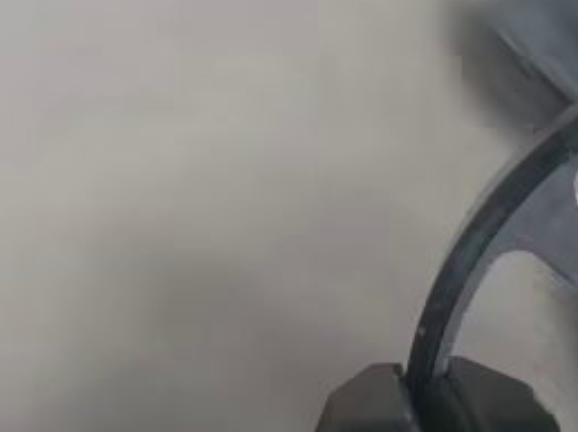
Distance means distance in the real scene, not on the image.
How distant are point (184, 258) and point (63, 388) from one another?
3.6 cm

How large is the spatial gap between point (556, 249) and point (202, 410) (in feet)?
0.272

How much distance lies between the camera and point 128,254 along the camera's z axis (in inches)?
6.61

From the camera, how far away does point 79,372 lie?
150 millimetres

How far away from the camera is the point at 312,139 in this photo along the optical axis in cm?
20.1

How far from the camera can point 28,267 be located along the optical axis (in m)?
0.160

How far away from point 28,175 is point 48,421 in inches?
2.04

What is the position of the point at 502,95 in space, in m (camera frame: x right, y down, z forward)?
(0.055, -0.031, 0.230)

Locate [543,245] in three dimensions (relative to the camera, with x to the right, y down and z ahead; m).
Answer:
(0.025, 0.003, 0.086)

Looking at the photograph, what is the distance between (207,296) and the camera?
0.166 metres

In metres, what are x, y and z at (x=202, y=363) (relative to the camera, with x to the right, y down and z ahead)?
(-0.015, 0.027, 0.157)

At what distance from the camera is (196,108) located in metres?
0.196

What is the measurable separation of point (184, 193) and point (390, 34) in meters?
0.081

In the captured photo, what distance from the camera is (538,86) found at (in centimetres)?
23.6

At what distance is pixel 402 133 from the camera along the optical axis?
21.1 cm

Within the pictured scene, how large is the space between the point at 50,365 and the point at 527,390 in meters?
0.093

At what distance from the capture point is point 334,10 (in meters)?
0.232
